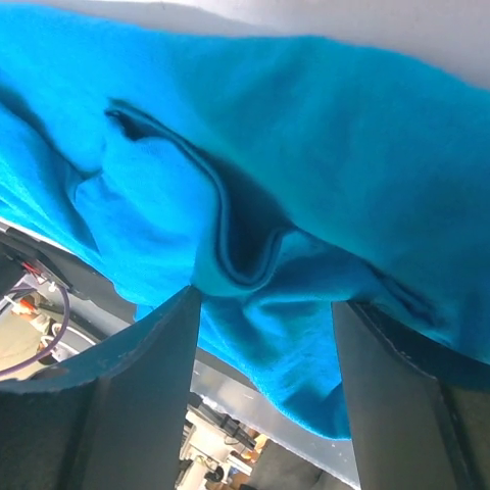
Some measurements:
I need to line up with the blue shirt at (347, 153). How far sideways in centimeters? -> 1.9 cm to the right
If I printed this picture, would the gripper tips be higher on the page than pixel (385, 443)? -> yes
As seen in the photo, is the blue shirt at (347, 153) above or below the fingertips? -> above
